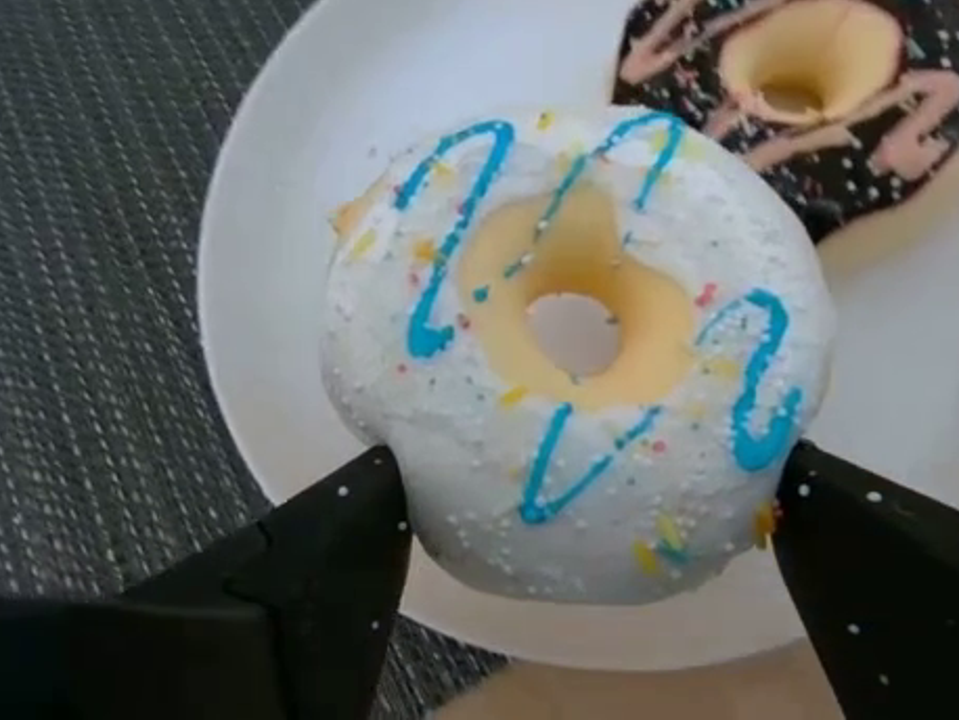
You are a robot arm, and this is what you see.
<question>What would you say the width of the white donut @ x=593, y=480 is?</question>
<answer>2.6 inches</answer>
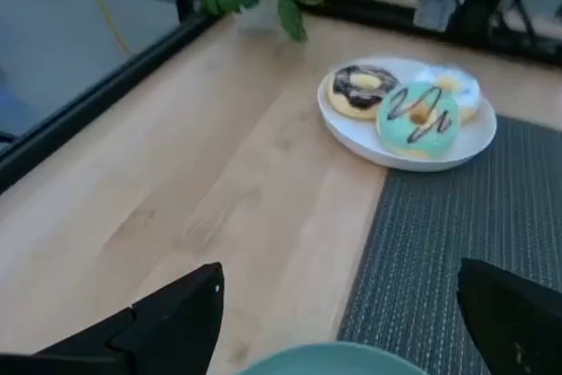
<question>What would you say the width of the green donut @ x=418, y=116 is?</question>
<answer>3.1 inches</answer>
